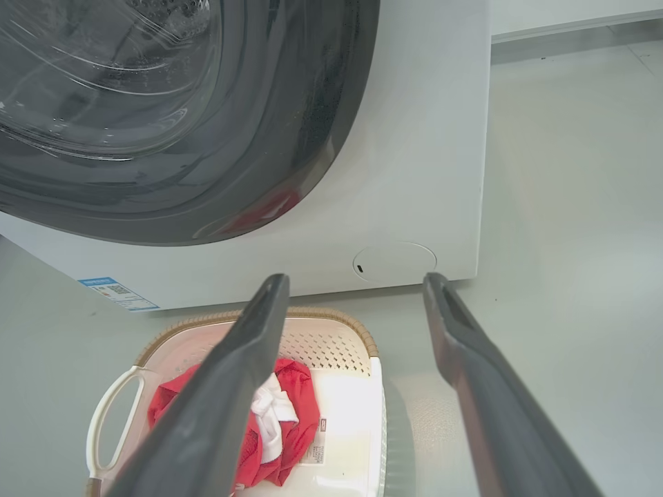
Seen from the camera, pixel (x=264, y=244) lies at a depth of 43.6 cm.
The distance from the camera to pixel (x=411, y=304) comes out to 51.1 cm.
Along the camera's viewing axis, pixel (x=399, y=183) is 34.5 cm out.
Along the camera's viewing axis, pixel (x=450, y=186) is 34.3 cm out.
The distance from the camera to pixel (x=234, y=40) comes out to 25.7 cm.
The distance from the camera to pixel (x=535, y=273) comes out to 47.6 cm.
The picture puts pixel (x=155, y=214) at a depth of 36.7 cm.
